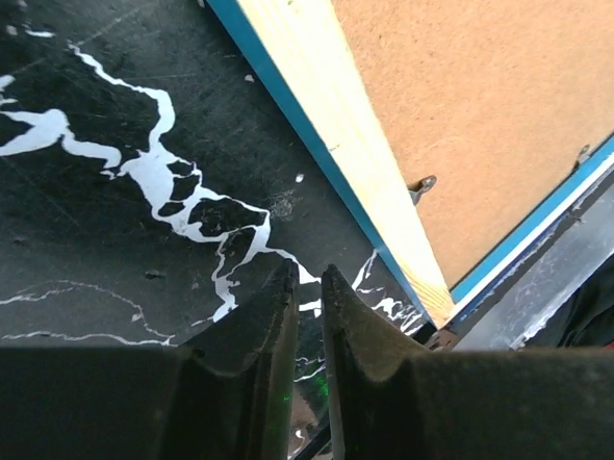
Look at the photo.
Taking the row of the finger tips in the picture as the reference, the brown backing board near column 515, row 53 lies above it.
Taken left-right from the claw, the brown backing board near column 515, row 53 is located 6.7 cm right.
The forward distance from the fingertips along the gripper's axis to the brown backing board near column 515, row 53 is 5.1 cm.
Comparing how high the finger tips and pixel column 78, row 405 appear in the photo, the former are higher.
